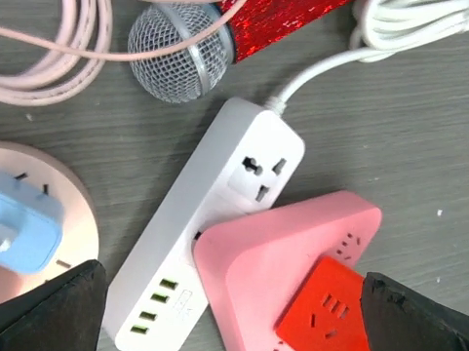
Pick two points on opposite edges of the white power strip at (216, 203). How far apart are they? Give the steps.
True span ≈ 15.7 cm
Edges: (121, 350), (274, 114)
Span in pixels = √((274 - 121)² + (350 - 114)²) = 281 px
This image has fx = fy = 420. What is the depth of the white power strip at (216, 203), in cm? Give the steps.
Distance = focal length × true span / span in pixels = 420 × 15.7 / 281 = 23.5 cm
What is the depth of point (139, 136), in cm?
25.1
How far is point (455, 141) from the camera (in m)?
0.33
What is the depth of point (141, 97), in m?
0.24
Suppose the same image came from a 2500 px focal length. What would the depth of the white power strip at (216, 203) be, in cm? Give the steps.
Distance = focal length × true span / span in pixels = 2500 × 15.7 / 281 = 139.7 cm
